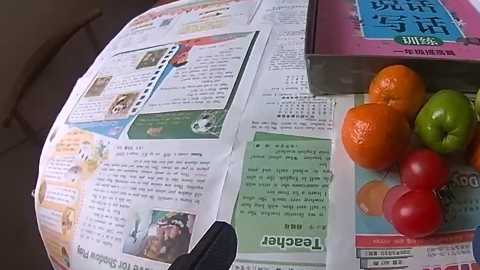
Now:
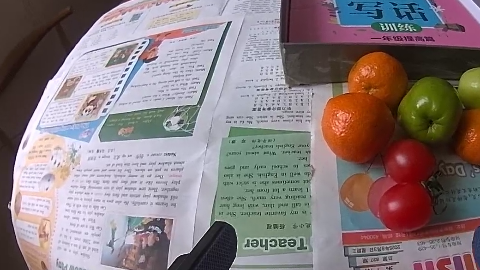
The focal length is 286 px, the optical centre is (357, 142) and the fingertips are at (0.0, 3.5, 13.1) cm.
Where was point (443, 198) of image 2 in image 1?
[455, 207]
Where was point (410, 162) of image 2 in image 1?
[424, 171]
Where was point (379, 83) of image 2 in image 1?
[398, 95]
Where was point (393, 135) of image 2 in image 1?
[409, 145]
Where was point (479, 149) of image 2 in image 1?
out of view
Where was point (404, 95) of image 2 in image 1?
[422, 107]
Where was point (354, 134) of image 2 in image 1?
[372, 143]
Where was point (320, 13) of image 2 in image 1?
[345, 26]
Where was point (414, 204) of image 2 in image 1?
[425, 210]
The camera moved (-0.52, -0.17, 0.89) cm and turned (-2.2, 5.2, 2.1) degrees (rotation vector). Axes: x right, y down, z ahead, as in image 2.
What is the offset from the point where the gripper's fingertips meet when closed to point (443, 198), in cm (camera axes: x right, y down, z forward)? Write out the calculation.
Match in image 1: (455, 207)
Lens distortion: too large to triangulate
Depth by eye ~ 17.0 cm
Right of the camera ~ 5.4 cm
Down from the camera ~ 3.5 cm
From the fingertips = (right, down, depth) - fingertips = (5.4, 3.5, 17.0) - (0.0, 3.5, 13.1) = (5.4, 0.0, 3.9) cm
Is that point where the fingertips would close? no
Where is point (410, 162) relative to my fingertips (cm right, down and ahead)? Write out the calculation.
Match in image 1: (424, 171)
Lens distortion: too large to triangulate
Depth by eye ~ 15.7 cm
Right of the camera = (x - centre x) * depth / focal length = (410 - 357) * 15.7 / 286 = 2.9 cm
Down from the camera = (y - centre y) * depth / focal length = (162 - 142) * 15.7 / 286 = 1.1 cm
From the fingertips = (right, down, depth) - fingertips = (2.9, 1.1, 15.7) - (0.0, 3.5, 13.1) = (2.9, -2.4, 2.6) cm
Is that point where the fingertips would close? no
